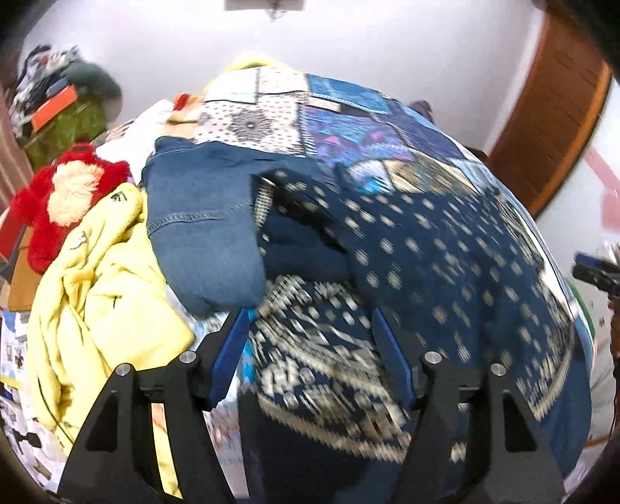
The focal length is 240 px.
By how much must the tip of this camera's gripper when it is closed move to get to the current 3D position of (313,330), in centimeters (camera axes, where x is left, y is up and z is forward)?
(-0.3, -4.4, 9.4)

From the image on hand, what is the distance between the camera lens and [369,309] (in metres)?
0.222

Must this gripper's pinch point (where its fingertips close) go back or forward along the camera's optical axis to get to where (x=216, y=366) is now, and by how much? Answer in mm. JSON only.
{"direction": "back", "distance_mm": 60}

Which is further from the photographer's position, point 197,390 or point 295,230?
point 295,230

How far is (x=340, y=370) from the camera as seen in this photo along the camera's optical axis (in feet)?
0.644

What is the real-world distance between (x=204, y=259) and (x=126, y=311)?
0.115m

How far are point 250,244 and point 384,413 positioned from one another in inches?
8.88

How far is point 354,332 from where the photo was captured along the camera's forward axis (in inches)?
8.49

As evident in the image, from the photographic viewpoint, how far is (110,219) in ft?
0.873

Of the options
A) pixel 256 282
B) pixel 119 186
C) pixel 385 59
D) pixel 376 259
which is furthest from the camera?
pixel 385 59

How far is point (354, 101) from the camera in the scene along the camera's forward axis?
56.1 cm

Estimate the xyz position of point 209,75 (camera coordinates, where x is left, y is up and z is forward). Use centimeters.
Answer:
(57.6, 99.2, 99.9)

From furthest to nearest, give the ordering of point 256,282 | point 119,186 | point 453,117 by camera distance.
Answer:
point 453,117 → point 119,186 → point 256,282

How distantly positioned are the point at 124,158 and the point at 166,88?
3.117 feet

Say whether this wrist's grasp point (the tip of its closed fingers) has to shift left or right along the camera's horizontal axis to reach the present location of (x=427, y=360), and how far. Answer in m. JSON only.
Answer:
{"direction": "right", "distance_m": 0.040}

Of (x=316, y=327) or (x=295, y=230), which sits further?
(x=295, y=230)

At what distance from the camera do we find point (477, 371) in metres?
0.061

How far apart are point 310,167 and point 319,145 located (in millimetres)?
98

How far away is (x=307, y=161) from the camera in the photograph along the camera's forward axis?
1.214ft

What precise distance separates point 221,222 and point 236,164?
126mm

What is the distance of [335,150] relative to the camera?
1.325 feet

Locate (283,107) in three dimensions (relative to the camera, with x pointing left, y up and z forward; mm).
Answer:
(64, 331, 486)

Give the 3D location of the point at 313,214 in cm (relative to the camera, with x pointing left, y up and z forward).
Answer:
(-0.3, 3.6, 24.6)

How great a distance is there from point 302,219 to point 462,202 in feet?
0.720

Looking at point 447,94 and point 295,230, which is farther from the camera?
point 447,94

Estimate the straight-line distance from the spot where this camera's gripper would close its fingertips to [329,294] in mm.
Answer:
109

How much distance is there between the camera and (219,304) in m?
0.239
